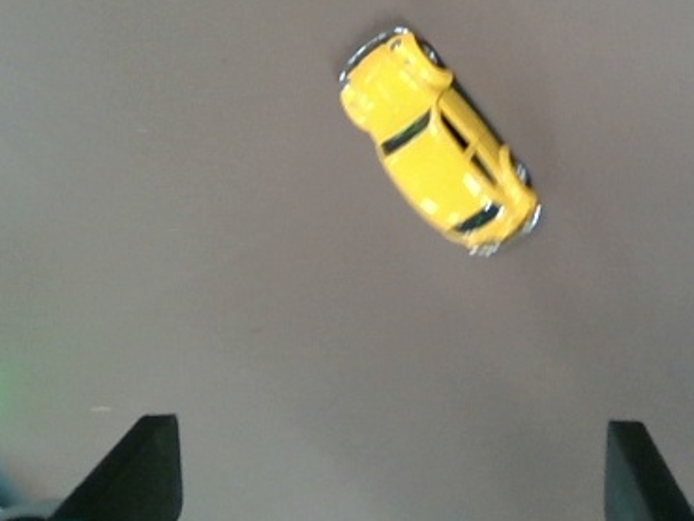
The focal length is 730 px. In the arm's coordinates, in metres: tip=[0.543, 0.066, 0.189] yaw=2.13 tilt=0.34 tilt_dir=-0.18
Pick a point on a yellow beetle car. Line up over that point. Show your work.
Yellow beetle car: at (456, 173)
Going straight down, the gripper lands at: (506, 177)
Offset right in the picture ≈ -0.019 m
Offset up in the picture ≈ 0.005 m
Picture right, in the arm's axes = (cos(yaw), sin(yaw)) = (cos(2.13), sin(2.13)) = (-0.531, 0.848)
Picture up, in the arm's axes = (-sin(yaw), cos(yaw)) = (-0.848, -0.531)
Move = offset right × picture right + offset up × picture up = -0.019 × (-0.531, 0.848) + 0.005 × (-0.848, -0.531) = (0.006, -0.019) m
Target = tip + move = (0.543, 0.066) + (0.006, -0.019) = (0.549, 0.047) m
Length of the move = √(0.006² + (-0.019)²) = 0.01992 m
Lined up before moving (within 0.02 m)? 0.01992 < 0.02, so yes
